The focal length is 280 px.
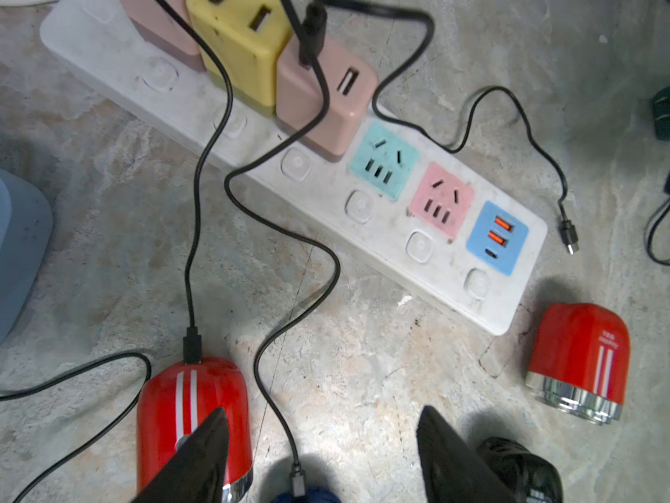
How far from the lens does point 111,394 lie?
0.154 metres

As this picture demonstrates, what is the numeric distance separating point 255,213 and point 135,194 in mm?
72

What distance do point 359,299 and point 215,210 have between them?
0.352 ft

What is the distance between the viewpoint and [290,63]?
11.4 centimetres

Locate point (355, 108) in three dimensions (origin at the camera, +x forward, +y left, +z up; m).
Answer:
(0.119, -0.008, 0.056)

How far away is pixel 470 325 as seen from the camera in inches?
7.16

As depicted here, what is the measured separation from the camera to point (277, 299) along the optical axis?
0.177 m

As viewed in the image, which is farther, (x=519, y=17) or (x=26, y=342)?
(x=519, y=17)

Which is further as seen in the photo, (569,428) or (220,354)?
(569,428)

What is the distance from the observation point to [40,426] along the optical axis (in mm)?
146

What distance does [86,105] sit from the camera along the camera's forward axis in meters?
0.165

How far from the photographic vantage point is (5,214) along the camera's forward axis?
0.126 meters

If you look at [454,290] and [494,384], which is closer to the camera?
[454,290]

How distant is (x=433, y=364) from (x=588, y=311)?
104mm

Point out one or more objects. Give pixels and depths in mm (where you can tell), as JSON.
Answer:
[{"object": "red shaver", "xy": [186, 405], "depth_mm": 133}, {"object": "white power strip", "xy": [500, 295], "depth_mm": 174}, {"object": "black cable", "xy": [191, 343]}]

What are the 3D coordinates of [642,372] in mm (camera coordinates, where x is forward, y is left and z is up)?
(228, -238, -88)

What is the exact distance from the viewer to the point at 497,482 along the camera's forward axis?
0.065 m

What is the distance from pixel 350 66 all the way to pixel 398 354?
6.21 inches
